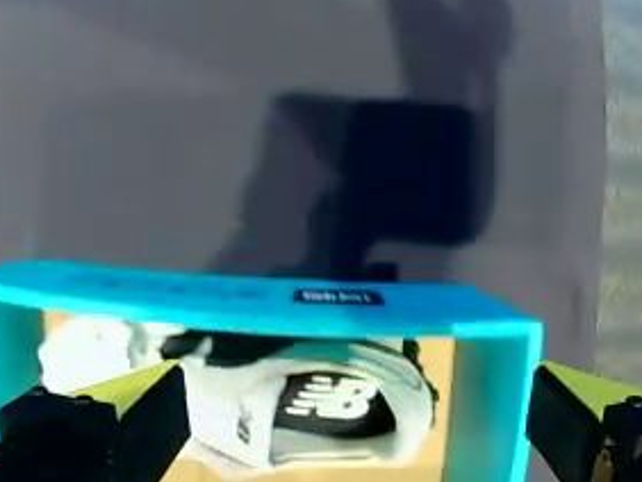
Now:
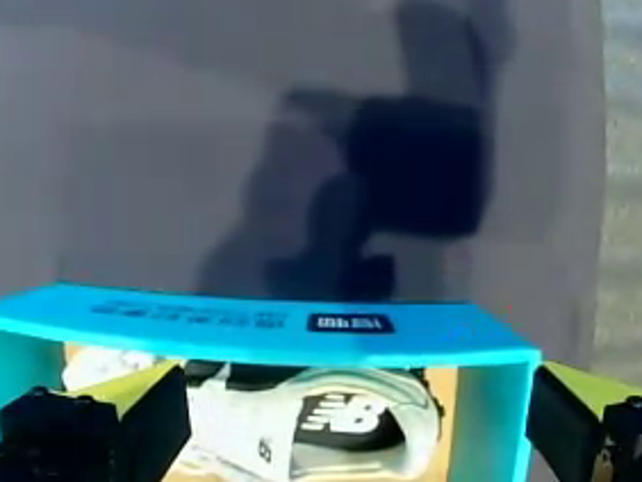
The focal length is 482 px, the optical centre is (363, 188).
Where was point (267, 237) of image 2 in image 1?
[253, 211]
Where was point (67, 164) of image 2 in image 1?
[52, 137]
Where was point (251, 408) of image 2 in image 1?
[230, 385]
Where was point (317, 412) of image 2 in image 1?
[303, 395]
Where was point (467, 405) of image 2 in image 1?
[463, 391]
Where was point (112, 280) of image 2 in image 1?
[94, 256]
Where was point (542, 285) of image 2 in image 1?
[542, 266]
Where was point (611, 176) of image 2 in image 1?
[612, 155]
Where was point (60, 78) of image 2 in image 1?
[49, 51]
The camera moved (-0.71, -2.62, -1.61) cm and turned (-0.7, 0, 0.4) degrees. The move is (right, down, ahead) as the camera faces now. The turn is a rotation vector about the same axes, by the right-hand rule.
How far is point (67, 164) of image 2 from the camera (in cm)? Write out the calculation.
Match in image 1: (52, 137)
Lens distortion: too large to triangulate
Depth ≈ 37.0 cm
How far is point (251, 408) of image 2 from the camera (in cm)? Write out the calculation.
Match in image 1: (230, 385)
Lens distortion: too large to triangulate
Depth ≈ 26.8 cm
